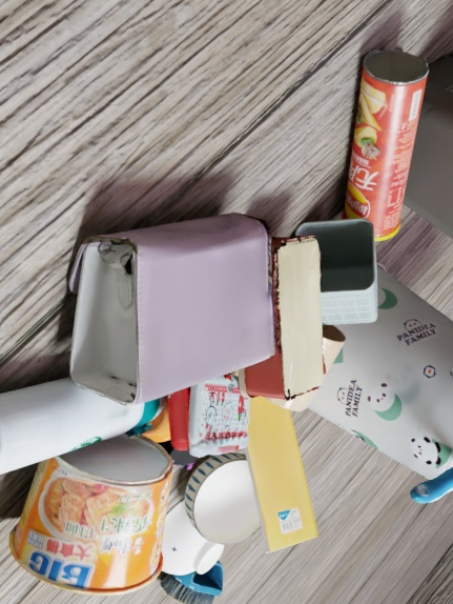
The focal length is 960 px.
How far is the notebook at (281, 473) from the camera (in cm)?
121.4
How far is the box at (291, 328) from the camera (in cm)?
102.1
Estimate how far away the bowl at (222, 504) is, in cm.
122.1
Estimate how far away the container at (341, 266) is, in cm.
112.0
